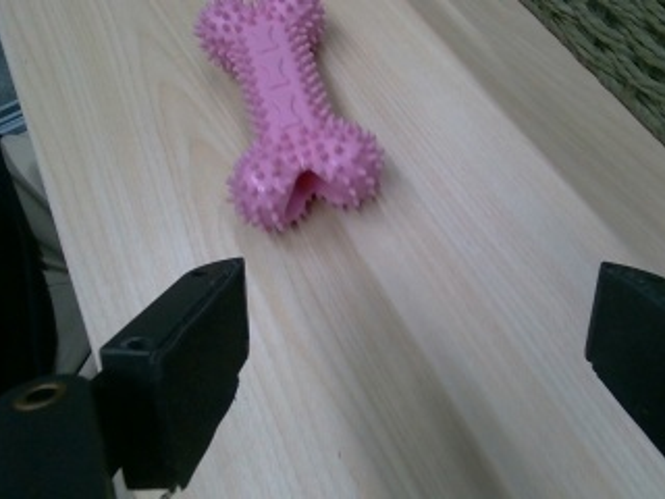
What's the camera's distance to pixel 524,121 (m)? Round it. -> 0.18 m.
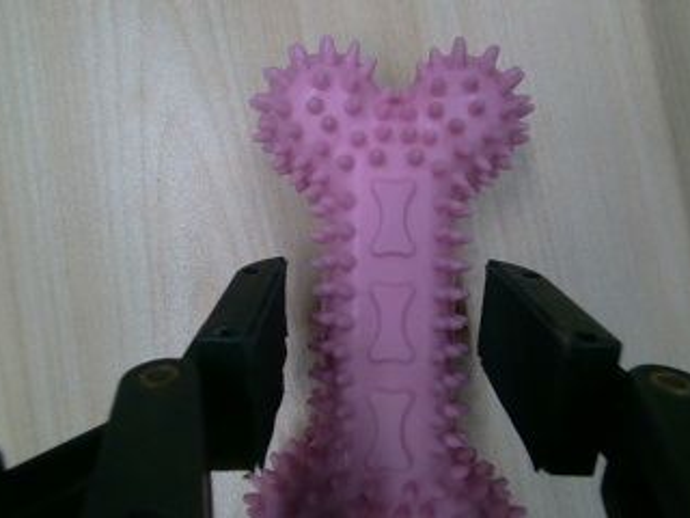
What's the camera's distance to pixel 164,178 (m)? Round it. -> 0.12 m.
